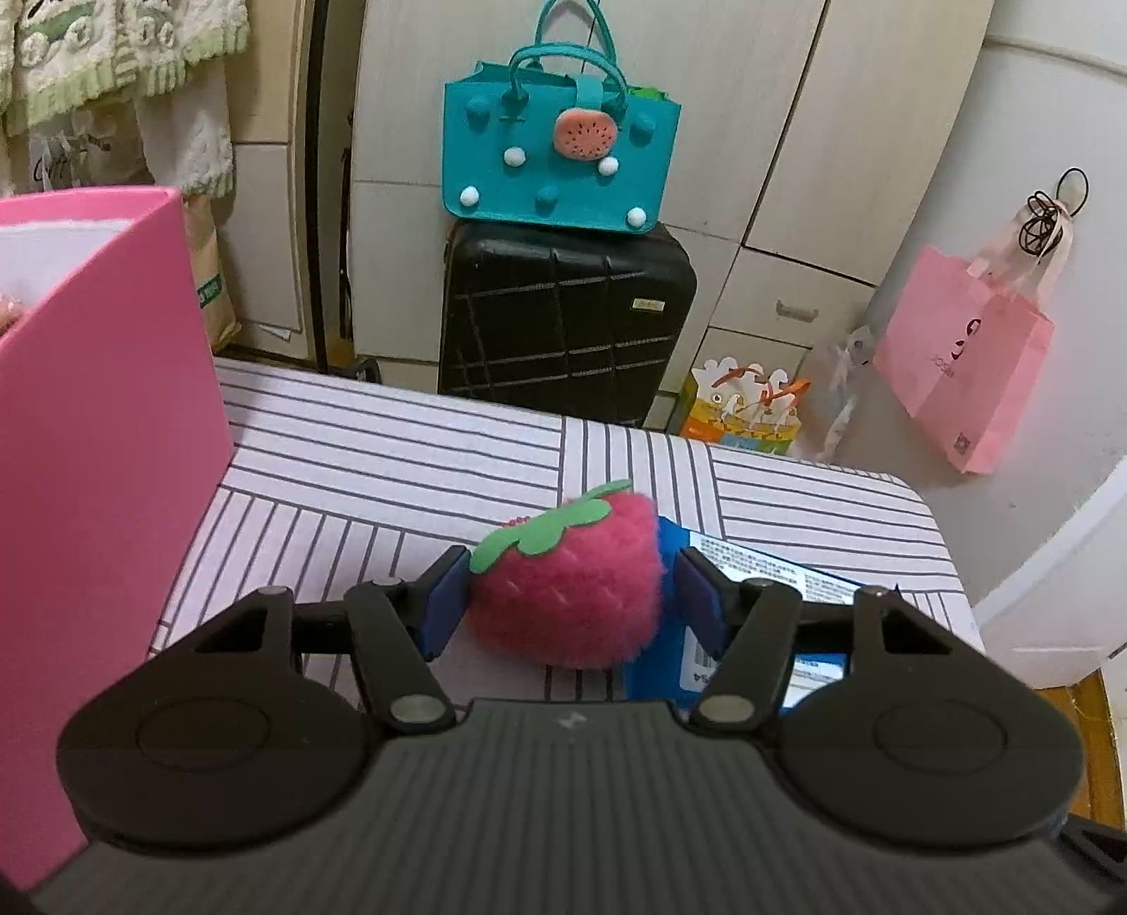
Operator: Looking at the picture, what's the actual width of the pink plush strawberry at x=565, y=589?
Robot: 0.053m
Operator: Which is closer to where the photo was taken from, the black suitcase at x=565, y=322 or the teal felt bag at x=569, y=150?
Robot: the teal felt bag
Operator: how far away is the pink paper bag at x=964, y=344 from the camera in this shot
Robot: 0.629m
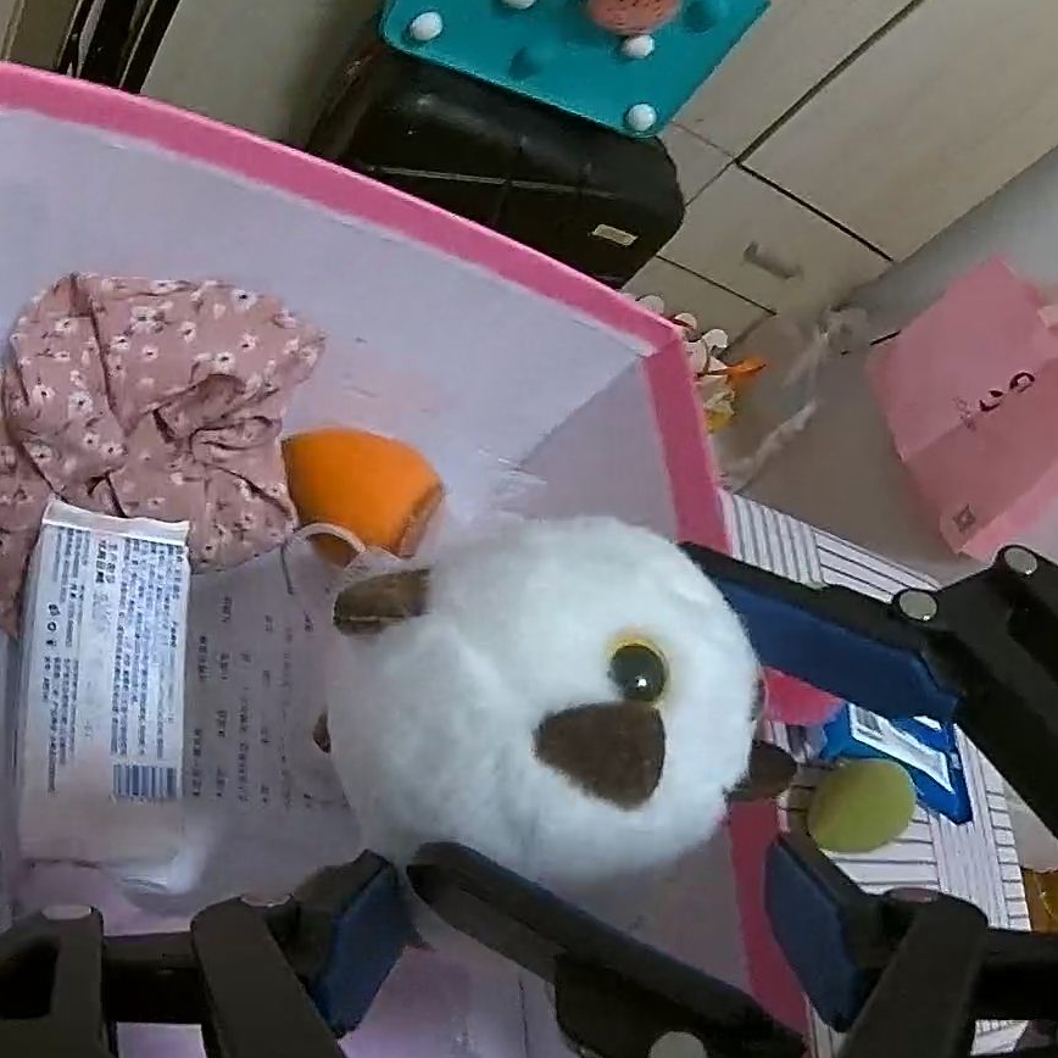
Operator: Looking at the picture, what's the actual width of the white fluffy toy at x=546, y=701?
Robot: 0.074m
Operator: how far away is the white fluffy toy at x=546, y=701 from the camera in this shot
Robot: 0.144m
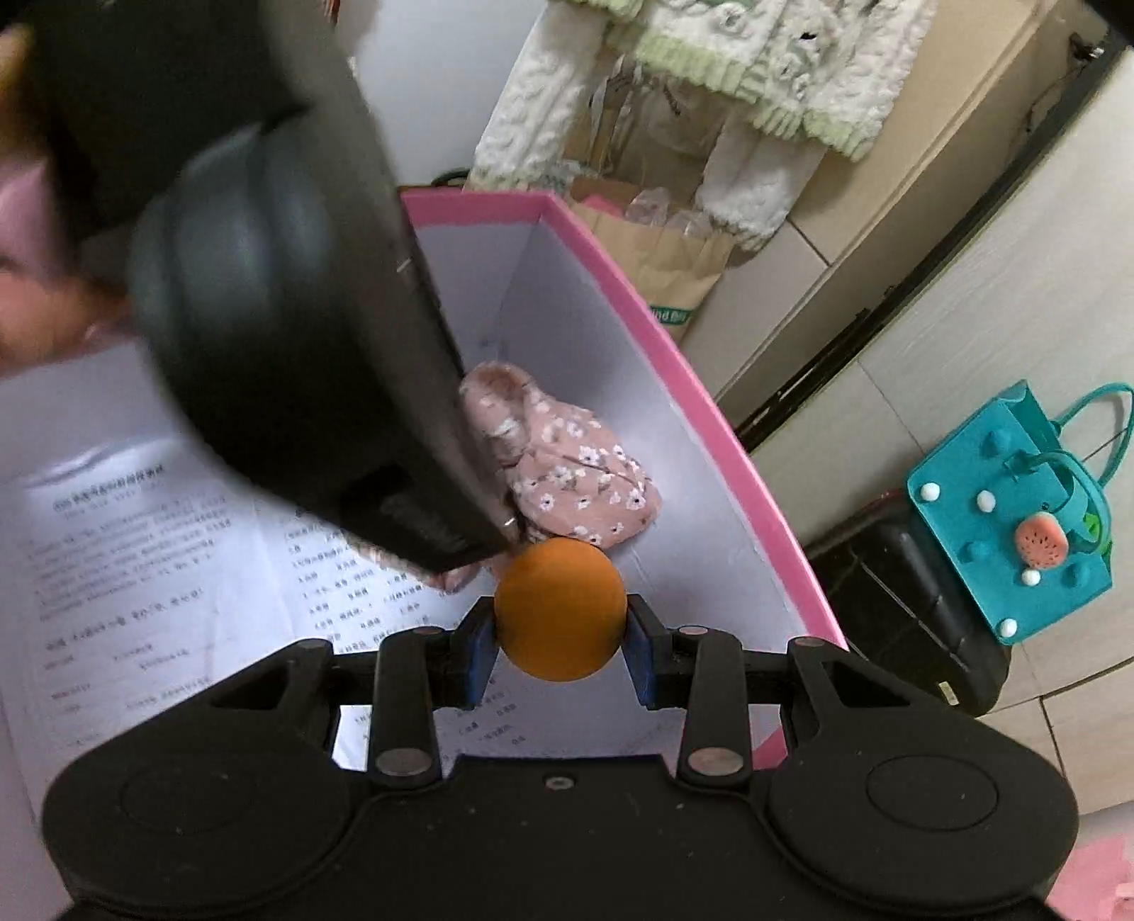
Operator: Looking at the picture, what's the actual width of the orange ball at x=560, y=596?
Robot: 0.033m
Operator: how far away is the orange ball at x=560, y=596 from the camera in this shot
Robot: 0.126m
